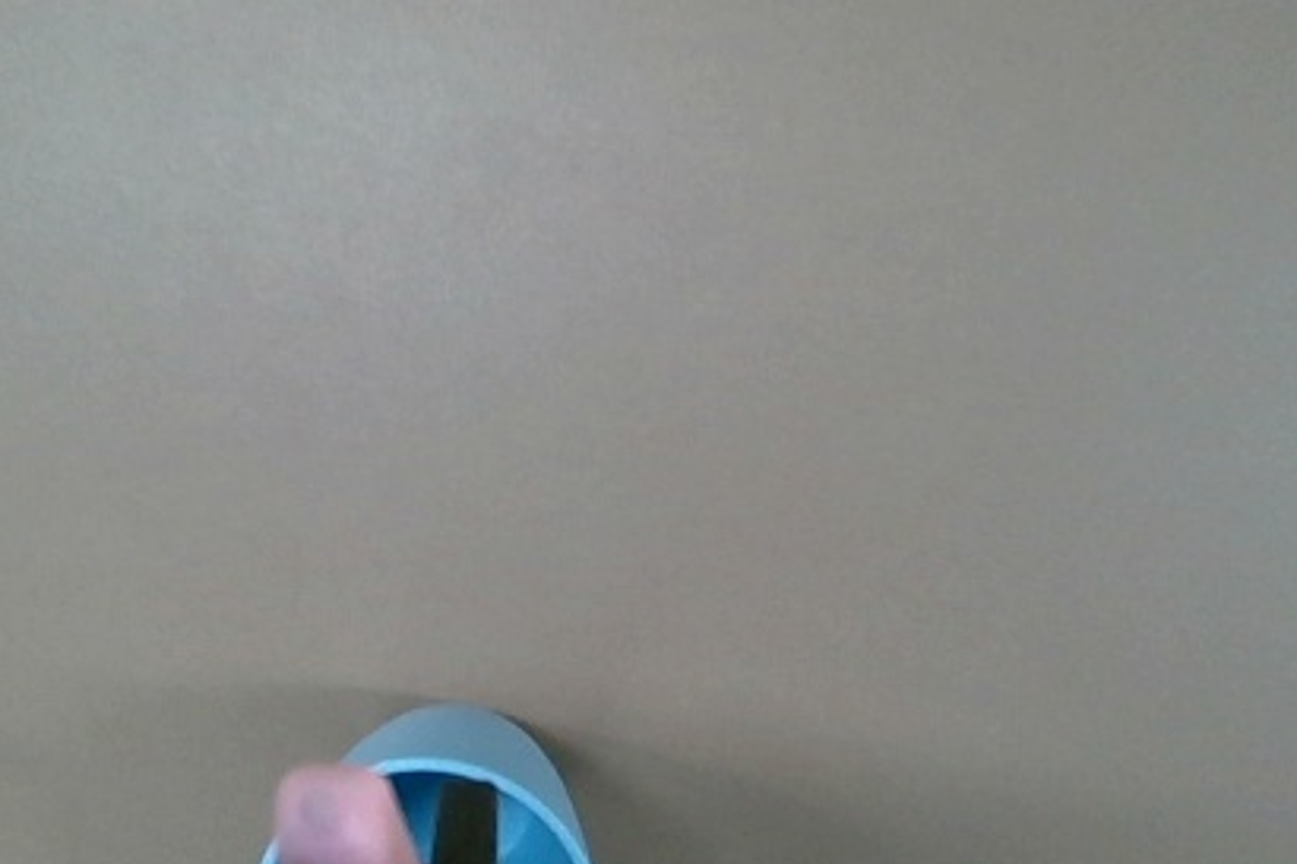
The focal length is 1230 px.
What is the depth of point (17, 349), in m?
0.373
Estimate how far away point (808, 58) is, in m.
0.367
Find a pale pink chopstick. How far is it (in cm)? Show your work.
Location: (349, 852)
Edges: (283, 860), (419, 860)
Apparent size = 419 − 283 = 136 px
Physical size ≈ 1.5 cm
Distance = focal length × physical size ÷ apparent size = 1230 × 1.5 ÷ 136 = 13.6 cm
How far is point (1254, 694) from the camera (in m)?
0.365
